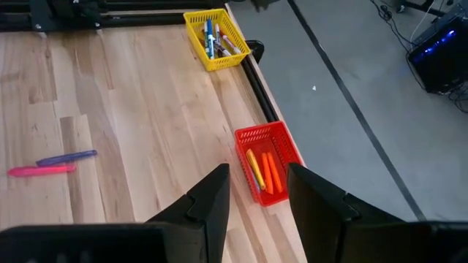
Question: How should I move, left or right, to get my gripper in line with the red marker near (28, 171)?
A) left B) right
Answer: A

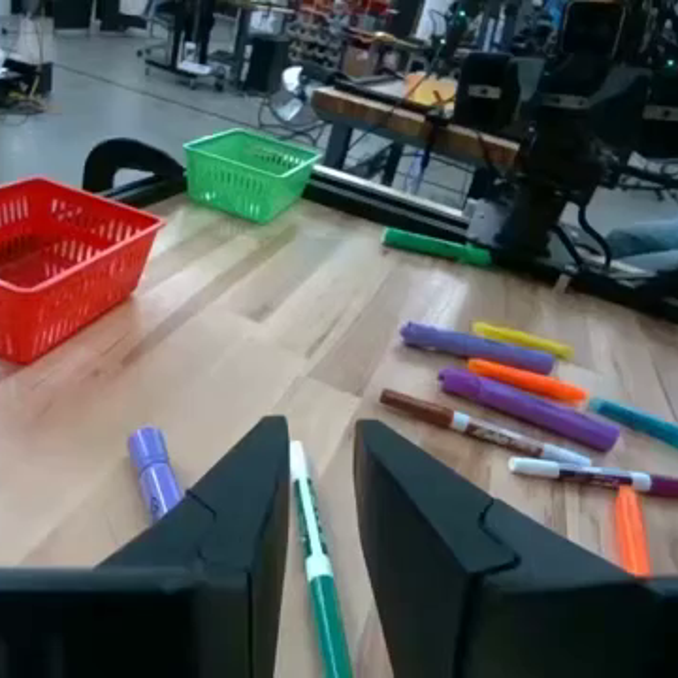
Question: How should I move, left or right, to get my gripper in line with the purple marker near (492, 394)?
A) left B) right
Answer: B

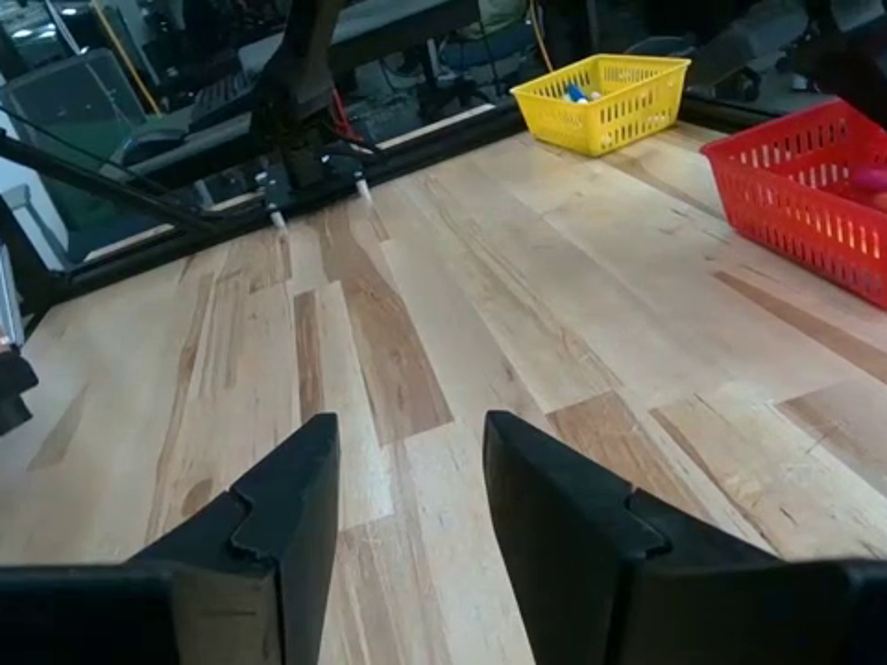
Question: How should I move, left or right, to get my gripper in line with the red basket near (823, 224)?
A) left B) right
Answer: B

